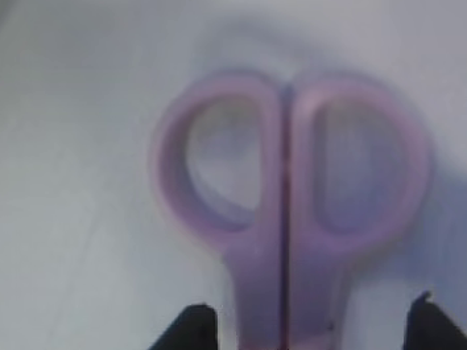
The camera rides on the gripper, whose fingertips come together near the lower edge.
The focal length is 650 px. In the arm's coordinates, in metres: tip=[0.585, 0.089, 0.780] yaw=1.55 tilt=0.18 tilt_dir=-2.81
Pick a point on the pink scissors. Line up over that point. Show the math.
Pink scissors: pixel (288, 219)
Spot straight below the gripper: (312, 323)
Offset right in the image ~ -0.004 m
Offset up in the image ~ 0.021 m
Image right, in the arm's axes = (cos(yaw), sin(yaw)) = (cos(1.55), sin(1.55)) = (0.021, 1.000)
Image up, in the arm's axes = (-sin(yaw), cos(yaw)) = (-1.000, 0.021)
Move = offset right * image right + offset up * image up = -0.004 * (0.021, 1.000) + 0.021 * (-1.000, 0.021) = (-0.021, -0.004) m
Target = tip + move = (0.585, 0.089) + (-0.021, -0.004) = (0.564, 0.085) m
Distance to move = sqrt((-0.021)**2 + (-0.004)**2) = 0.021 m
Lined up before moving (within 0.02 m)? 0.021 >= 0.02, so no
